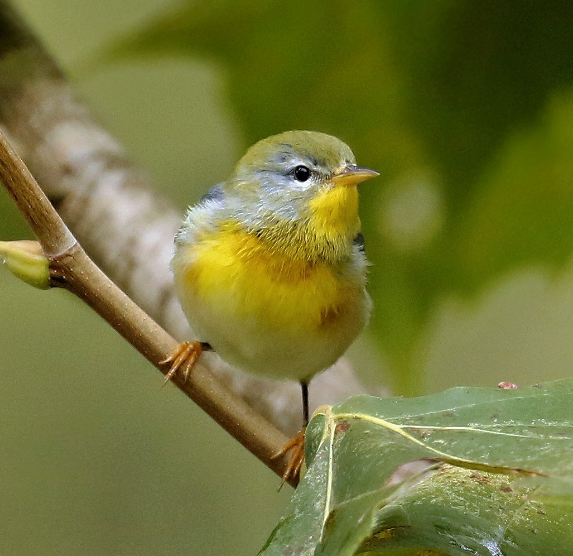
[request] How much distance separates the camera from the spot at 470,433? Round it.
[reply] approximately 16 centimeters
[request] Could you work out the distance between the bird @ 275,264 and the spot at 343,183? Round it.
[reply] approximately 2 centimeters
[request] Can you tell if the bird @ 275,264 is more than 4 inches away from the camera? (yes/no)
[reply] yes
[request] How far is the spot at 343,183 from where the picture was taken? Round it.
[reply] approximately 25 centimeters
